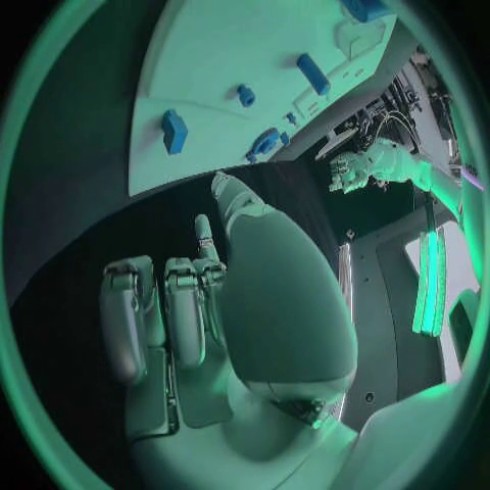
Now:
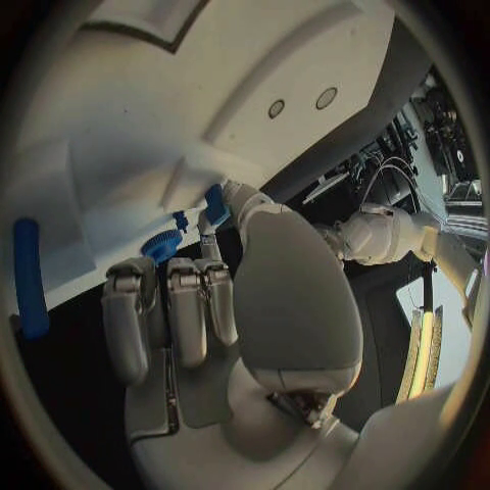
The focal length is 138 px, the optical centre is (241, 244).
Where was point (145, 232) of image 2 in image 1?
[274, 119]
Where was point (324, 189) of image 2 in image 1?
[334, 144]
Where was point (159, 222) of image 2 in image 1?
[283, 115]
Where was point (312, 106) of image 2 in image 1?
[353, 75]
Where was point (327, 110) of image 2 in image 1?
[357, 77]
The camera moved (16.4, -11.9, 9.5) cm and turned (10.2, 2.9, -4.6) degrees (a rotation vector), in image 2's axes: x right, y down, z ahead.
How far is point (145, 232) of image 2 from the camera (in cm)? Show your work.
Same point in image 1: (274, 119)
Lens distortion: too large to triangulate
Depth by eye: about 12.9 cm
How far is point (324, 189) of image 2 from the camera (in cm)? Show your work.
Same point in image 1: (334, 144)
Lens distortion: too large to triangulate
Depth by eye: about 121.7 cm
